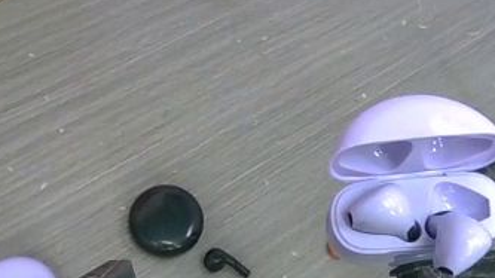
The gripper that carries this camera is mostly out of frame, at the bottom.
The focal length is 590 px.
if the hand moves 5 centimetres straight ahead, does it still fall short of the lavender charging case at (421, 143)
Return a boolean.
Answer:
False
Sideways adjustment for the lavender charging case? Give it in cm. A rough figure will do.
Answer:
right: 4
